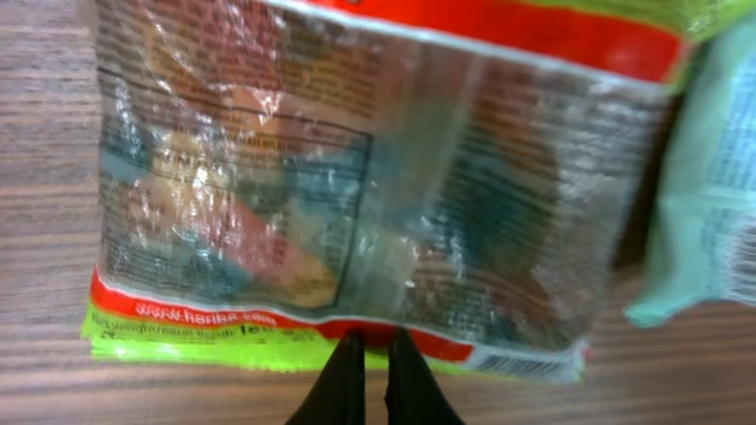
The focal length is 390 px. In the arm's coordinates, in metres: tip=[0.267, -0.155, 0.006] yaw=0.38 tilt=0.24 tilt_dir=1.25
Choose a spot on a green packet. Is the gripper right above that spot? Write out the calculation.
Green packet: pixel (702, 249)
Spot straight below the gripper: (371, 334)
Gap right in the image ≈ 0.087 m
Gap up in the image ≈ 0.023 m
Image right, in the arm's axes = (cos(yaw), sin(yaw)) = (cos(0.38), sin(0.38)) = (0.929, 0.371)
Image up, in the arm's axes = (-sin(yaw), cos(yaw)) = (-0.371, 0.929)
Move = gap right × image right + gap up × image up = 0.087 × (0.929, 0.371) + 0.023 × (-0.371, 0.929) = (0.072, 0.054) m
Goal = tip + move = (0.267, -0.155) + (0.072, 0.054) = (0.339, -0.101) m
Distance to move = √(0.072² + 0.054²) = 0.090 m
Lined up (within 0.02 m)? 0.090 ≥ 0.02, so no
